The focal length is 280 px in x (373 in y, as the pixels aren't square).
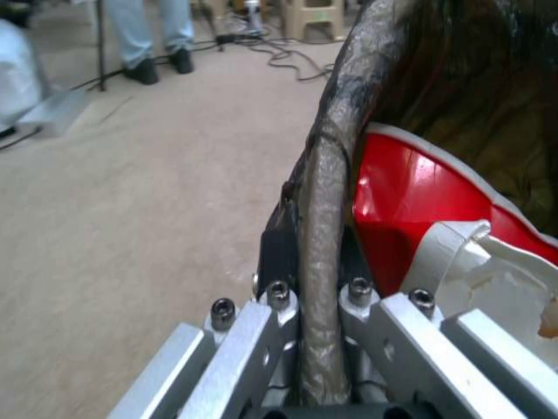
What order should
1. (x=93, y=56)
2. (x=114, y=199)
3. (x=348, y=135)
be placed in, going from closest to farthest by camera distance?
(x=348, y=135) → (x=114, y=199) → (x=93, y=56)

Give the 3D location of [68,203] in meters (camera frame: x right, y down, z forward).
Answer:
(-0.543, -0.018, 0.724)

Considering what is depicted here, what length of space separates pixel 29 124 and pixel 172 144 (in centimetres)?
50.0

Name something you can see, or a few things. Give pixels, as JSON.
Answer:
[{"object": "red-and-white wrapper", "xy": [418, 216]}]

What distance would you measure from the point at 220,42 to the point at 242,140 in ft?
2.976

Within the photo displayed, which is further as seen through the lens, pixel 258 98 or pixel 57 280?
pixel 258 98

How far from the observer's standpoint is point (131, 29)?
1147mm

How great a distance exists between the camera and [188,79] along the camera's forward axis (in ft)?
4.164

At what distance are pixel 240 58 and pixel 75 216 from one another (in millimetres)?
1038

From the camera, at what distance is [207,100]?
44.67 inches

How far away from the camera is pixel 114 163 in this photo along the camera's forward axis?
0.846 m

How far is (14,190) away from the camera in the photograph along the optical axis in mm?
759

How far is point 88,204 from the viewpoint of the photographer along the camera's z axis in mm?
725

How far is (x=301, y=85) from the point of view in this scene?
1258mm

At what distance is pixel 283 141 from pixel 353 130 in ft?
2.734

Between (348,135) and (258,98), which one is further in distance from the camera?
(258,98)

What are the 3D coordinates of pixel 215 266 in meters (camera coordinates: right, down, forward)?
(-0.135, 0.085, 0.602)

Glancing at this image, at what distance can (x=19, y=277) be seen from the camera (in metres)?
0.574
